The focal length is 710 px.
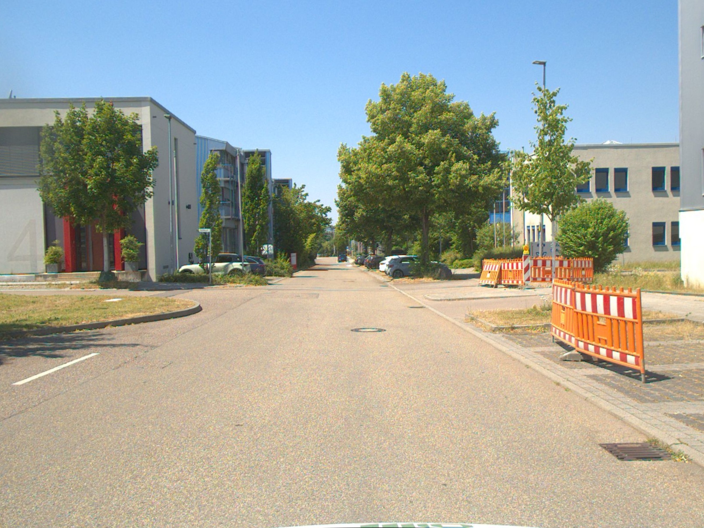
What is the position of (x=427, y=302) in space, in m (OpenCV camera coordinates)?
(2.61, 1.28, 24.49)

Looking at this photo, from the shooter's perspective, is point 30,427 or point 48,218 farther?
point 48,218

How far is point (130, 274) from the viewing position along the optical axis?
38.6m

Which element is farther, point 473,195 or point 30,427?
point 473,195

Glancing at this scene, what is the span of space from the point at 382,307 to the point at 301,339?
898 cm

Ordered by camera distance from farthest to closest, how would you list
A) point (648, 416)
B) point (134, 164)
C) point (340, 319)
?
point (134, 164) > point (340, 319) > point (648, 416)

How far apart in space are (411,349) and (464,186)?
27818 millimetres

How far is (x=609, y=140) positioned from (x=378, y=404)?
5228 centimetres

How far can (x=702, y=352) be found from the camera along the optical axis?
10.7 m

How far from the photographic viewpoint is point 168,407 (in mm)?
7913

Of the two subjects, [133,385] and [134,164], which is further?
[134,164]

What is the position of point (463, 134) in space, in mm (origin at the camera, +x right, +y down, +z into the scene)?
(6430, -7068, 40485)

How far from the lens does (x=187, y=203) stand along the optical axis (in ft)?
159

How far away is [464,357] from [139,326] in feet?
28.7

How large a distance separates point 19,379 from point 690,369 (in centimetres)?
933

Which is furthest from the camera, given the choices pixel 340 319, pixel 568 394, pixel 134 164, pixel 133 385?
pixel 134 164

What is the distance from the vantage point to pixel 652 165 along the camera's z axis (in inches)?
1793

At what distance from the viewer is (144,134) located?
3955 cm

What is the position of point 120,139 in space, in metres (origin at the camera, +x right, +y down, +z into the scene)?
(-11.24, -5.76, 34.99)

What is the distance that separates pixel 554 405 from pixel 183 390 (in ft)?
14.8

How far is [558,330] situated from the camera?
12.6 meters

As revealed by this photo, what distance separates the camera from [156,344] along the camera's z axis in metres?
14.0

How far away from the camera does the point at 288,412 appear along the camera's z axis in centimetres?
755
